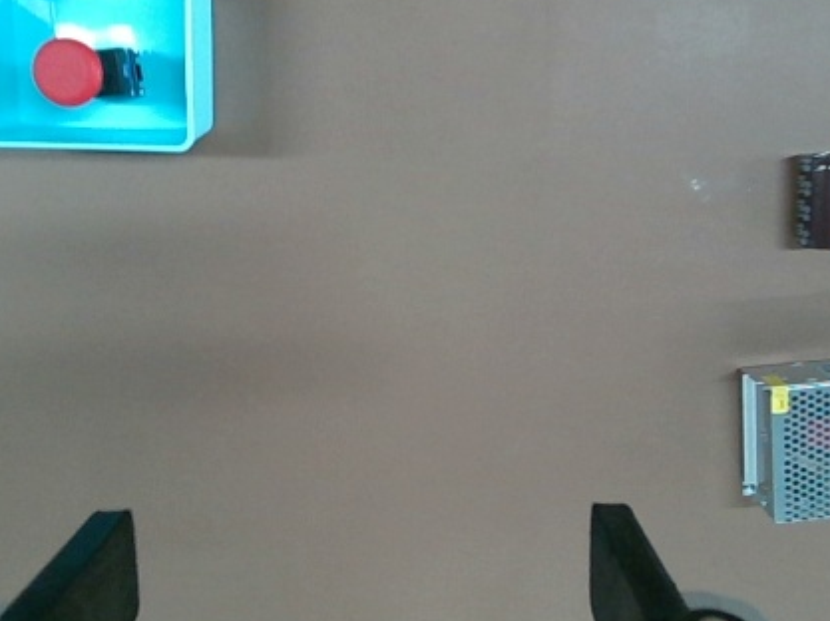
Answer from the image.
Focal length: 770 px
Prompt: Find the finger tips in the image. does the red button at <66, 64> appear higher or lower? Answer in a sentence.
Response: In the image, the red button at <66, 64> appears higher than the finger tips.

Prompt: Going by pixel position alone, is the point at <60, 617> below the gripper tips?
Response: Yes.

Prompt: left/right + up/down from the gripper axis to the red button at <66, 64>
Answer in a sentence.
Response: You'd move 18.4 cm left and 13.2 cm up.

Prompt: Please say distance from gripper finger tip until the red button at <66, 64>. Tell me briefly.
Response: Around 35.4 cm, I'd say.

